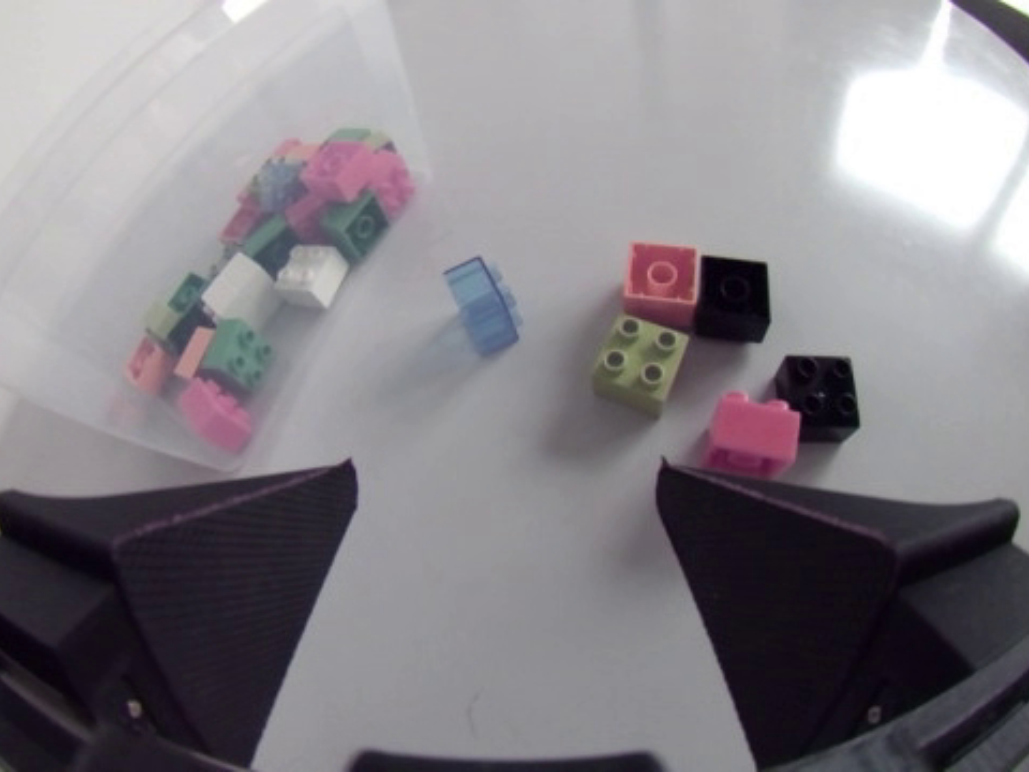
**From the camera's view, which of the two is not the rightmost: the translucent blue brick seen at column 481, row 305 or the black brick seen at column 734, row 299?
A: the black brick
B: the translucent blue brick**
B

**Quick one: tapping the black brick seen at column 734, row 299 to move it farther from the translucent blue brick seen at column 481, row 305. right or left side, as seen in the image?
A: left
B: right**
A

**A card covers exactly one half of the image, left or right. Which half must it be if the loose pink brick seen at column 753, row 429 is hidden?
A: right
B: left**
A

